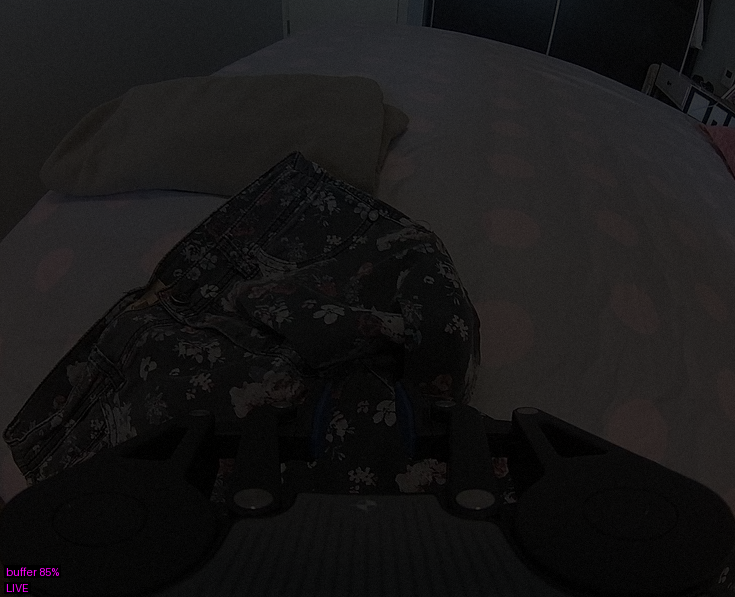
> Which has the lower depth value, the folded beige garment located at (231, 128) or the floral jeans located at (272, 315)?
The floral jeans.
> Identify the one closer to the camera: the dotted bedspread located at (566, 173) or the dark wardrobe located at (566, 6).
The dotted bedspread.
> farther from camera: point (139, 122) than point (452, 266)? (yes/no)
Yes.
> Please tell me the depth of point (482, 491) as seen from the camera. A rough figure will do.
6cm.
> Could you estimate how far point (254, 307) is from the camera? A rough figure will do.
25cm.
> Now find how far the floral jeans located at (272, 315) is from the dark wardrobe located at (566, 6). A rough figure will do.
248cm.
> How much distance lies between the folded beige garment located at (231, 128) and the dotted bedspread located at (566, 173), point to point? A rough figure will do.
48cm.
